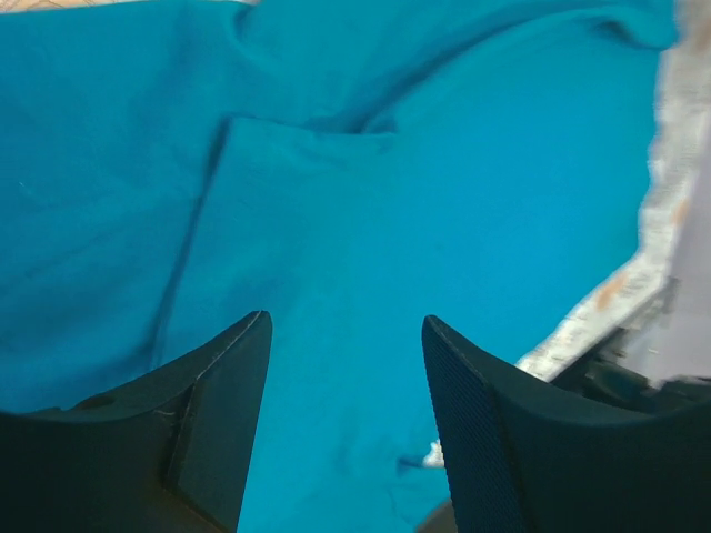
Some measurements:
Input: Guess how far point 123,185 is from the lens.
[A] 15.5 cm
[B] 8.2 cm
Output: A
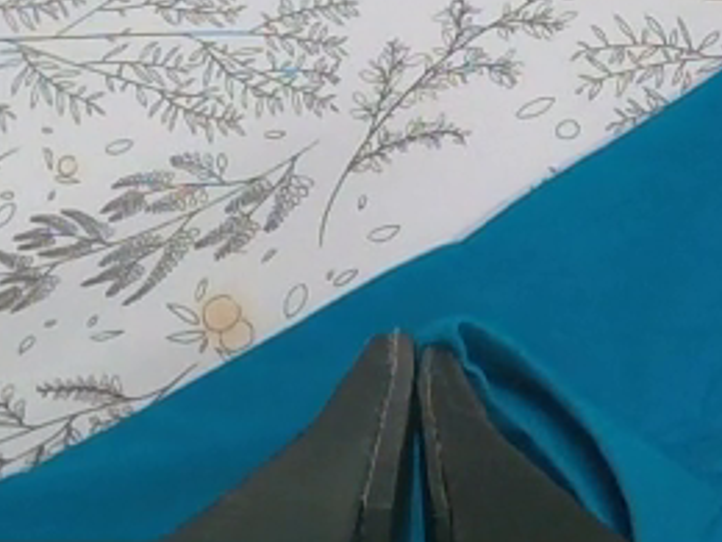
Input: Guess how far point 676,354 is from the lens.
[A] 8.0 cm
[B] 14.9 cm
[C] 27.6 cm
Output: C
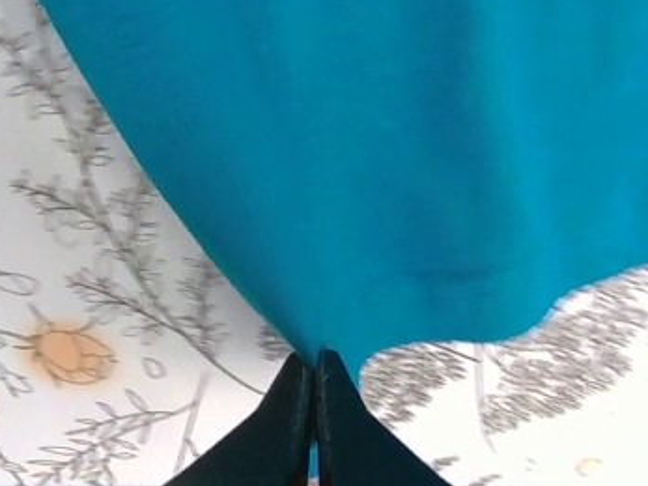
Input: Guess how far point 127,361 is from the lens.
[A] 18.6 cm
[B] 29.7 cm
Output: A
